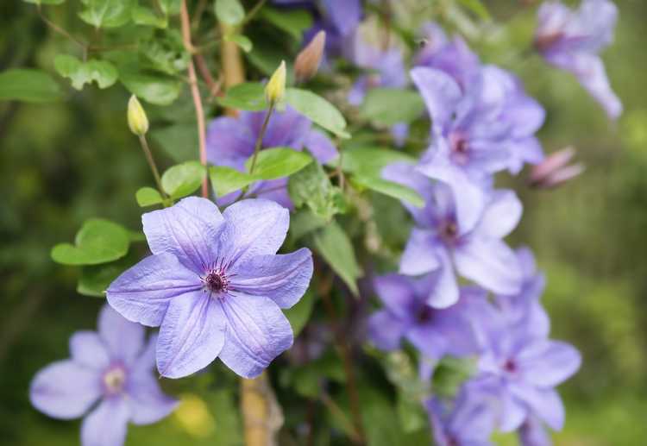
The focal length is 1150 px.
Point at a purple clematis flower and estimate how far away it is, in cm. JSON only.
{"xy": [216, 285], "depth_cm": 56.6}
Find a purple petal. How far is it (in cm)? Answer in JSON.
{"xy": [151, 288], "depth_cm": 54.7}
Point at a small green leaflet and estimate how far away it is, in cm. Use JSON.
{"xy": [94, 244], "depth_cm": 60.9}
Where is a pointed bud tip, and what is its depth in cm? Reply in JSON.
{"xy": [310, 58], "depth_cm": 65.7}
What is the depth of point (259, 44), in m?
0.718
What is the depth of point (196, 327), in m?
0.555
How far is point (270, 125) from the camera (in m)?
0.670
